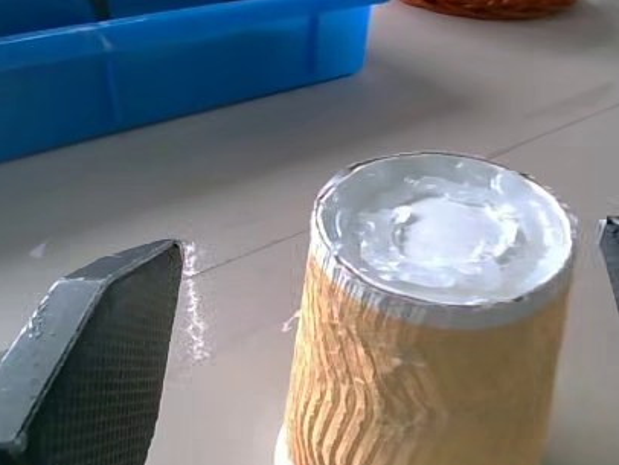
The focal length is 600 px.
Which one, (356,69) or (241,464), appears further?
(356,69)

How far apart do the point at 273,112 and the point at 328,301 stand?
0.244 m

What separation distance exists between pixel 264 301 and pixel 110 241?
0.072m

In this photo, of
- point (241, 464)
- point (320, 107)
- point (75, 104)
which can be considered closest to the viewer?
point (241, 464)

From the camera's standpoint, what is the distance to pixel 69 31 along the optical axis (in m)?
0.265

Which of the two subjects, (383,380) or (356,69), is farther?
(356,69)

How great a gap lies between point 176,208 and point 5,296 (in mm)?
76

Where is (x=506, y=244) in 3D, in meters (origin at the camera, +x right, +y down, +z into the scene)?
(0.037, 0.002, 0.111)

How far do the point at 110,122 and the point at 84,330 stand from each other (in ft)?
0.849

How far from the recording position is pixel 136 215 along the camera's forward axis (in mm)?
258

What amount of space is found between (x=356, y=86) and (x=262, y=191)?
13.3cm

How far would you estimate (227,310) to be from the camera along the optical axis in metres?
0.212

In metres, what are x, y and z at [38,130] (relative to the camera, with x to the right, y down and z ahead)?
(-0.127, -0.048, 0.288)

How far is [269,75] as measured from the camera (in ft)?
1.134

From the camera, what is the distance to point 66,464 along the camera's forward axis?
0.064 meters

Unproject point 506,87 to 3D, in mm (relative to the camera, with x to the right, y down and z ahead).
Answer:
(124, -91, 374)

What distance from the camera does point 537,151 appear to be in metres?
0.307

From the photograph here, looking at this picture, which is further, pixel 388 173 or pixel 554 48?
pixel 554 48

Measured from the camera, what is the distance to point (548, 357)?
0.116 m

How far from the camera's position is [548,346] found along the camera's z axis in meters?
0.114

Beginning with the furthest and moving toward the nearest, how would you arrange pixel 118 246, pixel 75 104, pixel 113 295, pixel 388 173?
pixel 75 104 → pixel 118 246 → pixel 388 173 → pixel 113 295

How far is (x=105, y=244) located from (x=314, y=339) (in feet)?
0.482

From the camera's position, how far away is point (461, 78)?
1.264 feet
